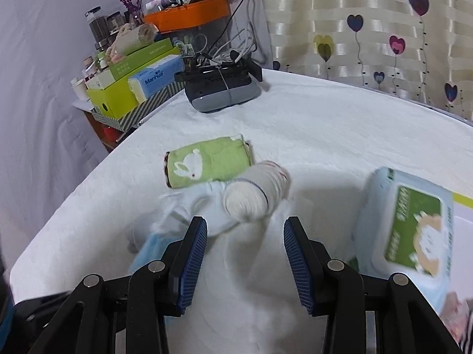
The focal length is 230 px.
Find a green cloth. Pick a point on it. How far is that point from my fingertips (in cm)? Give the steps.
Where the fingertips would meet: at (244, 228), depth ≈ 12.9 cm
Green cloth: at (221, 158), depth ≈ 27.8 cm
Ahead = object depth - fingertip depth = 27.8 - 12.9 = 14.9 cm
Right of the fingertips ≈ -2.8 cm
Down from the fingertips ≈ -4.7 cm
Distance = √(ahead² + right² + down²) = √(14.9² + (-2.8)² + (-4.7)²) = 15.9 cm
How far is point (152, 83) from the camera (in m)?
0.474
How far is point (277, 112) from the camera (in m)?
0.376
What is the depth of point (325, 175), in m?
0.264
